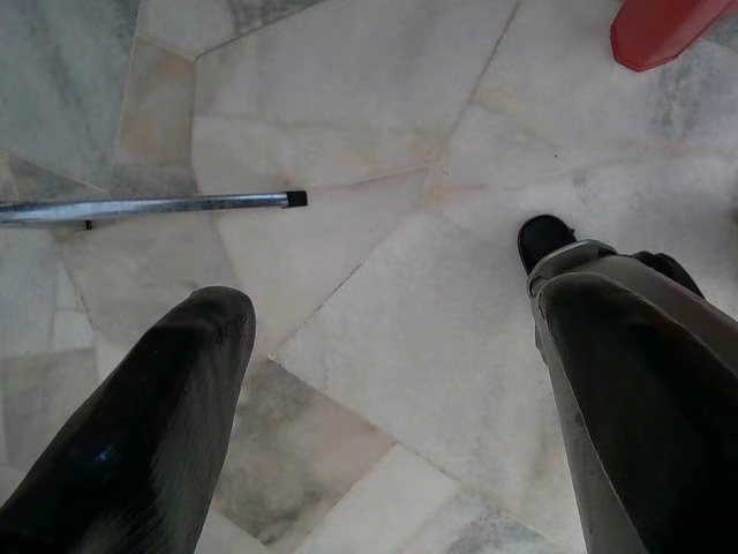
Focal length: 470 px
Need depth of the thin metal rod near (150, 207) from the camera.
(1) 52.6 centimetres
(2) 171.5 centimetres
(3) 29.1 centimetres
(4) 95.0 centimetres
(1) 52.6 centimetres
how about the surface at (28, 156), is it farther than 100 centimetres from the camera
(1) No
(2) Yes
(1) No
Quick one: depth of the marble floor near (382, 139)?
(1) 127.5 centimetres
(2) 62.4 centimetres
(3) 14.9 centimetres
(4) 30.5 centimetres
(2) 62.4 centimetres
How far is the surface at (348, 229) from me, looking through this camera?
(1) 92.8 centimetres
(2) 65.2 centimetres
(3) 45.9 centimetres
(2) 65.2 centimetres
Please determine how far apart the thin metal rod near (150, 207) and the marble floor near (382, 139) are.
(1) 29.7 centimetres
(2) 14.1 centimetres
(1) 29.7 centimetres
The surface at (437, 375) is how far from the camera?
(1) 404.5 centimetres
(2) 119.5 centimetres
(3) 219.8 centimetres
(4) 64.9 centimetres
(4) 64.9 centimetres
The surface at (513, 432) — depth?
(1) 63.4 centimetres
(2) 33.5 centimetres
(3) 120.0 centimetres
(1) 63.4 centimetres
